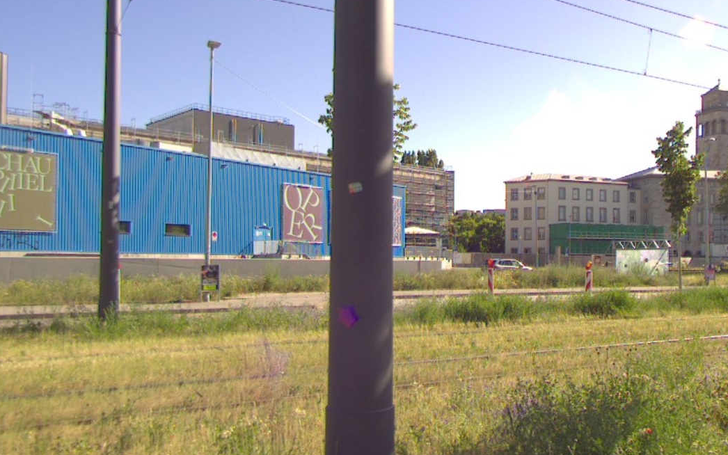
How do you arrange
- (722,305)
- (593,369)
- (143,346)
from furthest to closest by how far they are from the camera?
(722,305) > (143,346) > (593,369)

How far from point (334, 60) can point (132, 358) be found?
21.2 ft

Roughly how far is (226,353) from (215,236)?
4168cm

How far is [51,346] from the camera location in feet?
36.0

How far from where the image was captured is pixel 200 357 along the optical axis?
951 cm

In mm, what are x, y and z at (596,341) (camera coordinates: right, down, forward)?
(4069, 1925, 11629)

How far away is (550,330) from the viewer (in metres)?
12.6

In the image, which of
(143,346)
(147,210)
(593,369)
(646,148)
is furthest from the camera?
(147,210)

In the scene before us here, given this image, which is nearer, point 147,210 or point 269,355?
point 269,355

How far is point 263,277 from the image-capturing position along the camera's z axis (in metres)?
29.3

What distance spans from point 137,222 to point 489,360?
40.1 m

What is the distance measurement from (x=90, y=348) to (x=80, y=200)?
114ft

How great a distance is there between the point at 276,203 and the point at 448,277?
81.2 feet

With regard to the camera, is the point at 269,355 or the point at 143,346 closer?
the point at 269,355

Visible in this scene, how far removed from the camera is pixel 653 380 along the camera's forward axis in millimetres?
6327

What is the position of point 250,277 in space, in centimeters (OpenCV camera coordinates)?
(-480, 206, 2999)

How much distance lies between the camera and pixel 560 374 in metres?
8.00

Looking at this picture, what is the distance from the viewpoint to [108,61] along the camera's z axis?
1435 centimetres

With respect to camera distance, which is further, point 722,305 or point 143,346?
point 722,305

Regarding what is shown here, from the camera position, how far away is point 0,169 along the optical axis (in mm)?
39874

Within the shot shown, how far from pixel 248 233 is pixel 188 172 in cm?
647

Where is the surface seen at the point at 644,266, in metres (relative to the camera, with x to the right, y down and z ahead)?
(16.95, 2.27, 39.90)

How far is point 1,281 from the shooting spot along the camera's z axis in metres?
26.2
